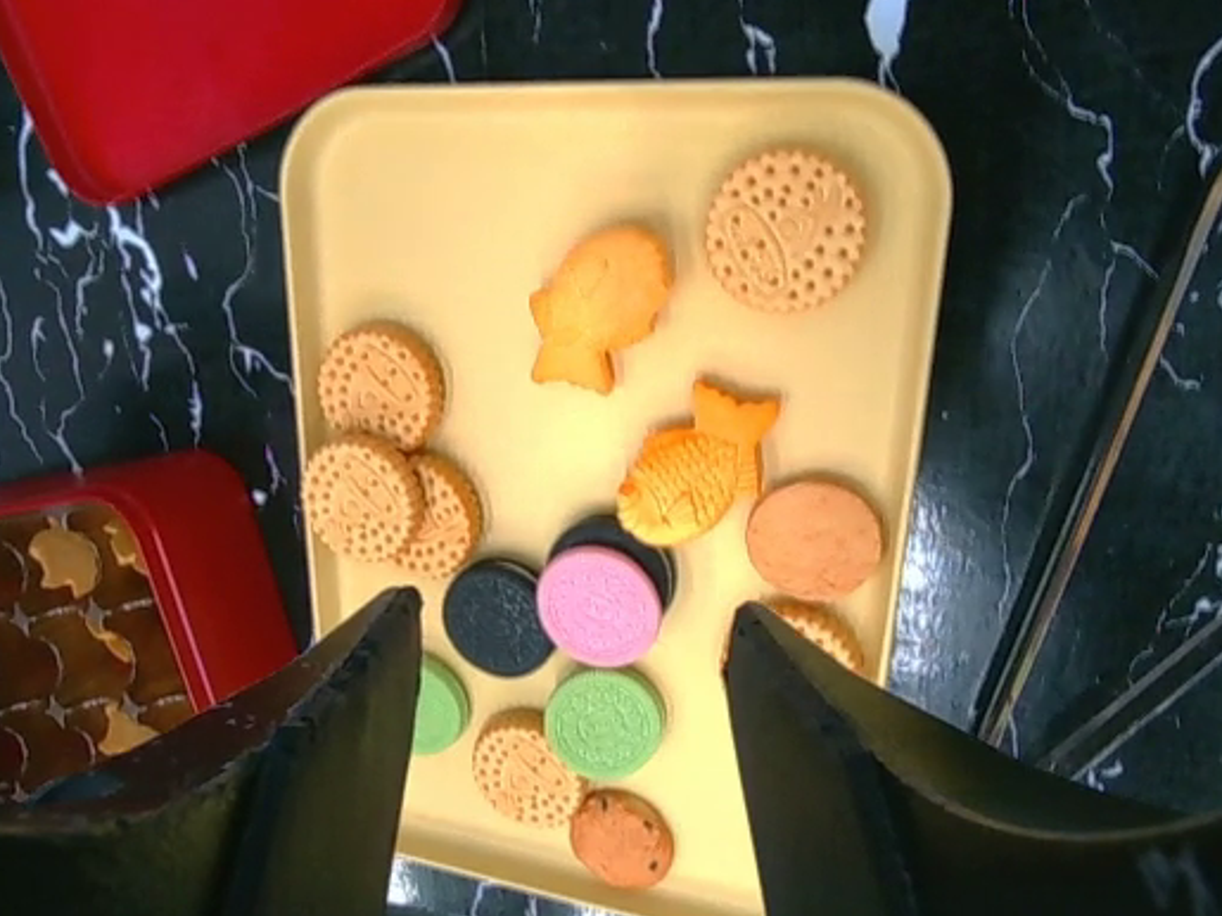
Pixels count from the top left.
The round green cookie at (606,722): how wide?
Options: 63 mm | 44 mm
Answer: 44 mm
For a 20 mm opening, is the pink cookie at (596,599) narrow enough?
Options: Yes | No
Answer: No
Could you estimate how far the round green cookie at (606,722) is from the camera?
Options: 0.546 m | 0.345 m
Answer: 0.345 m
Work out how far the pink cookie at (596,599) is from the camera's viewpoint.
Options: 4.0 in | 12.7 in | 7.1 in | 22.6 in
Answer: 12.7 in
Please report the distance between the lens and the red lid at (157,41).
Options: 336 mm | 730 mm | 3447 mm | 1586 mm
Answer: 336 mm
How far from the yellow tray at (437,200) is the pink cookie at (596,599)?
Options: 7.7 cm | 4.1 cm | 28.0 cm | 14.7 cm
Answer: 14.7 cm
